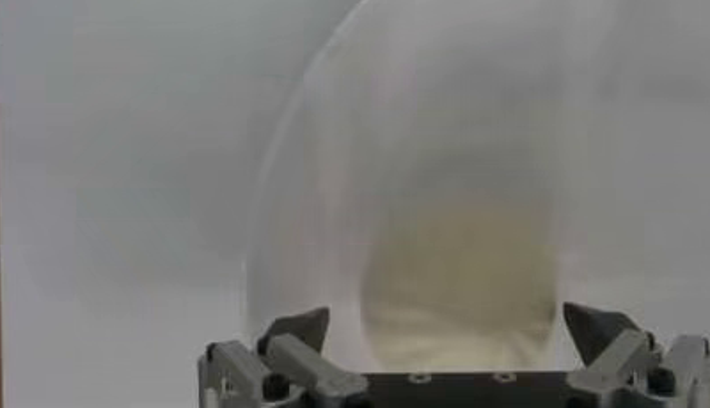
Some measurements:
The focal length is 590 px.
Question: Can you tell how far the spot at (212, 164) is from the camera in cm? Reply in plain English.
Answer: From where the picture was taken, the spot at (212, 164) is about 25.5 centimetres away.

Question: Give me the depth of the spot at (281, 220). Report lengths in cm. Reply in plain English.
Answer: The camera sees the spot at (281, 220) at a depth of 23.8 centimetres.

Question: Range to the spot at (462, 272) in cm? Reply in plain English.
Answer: Seen from the camera, the spot at (462, 272) lies at a depth of 24.5 centimetres.

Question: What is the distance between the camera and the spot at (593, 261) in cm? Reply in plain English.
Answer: Seen from the camera, the spot at (593, 261) lies at a depth of 24.1 centimetres.

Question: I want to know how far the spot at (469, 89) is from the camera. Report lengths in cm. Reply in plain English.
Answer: The photo places the spot at (469, 89) at a depth of 23.2 centimetres.

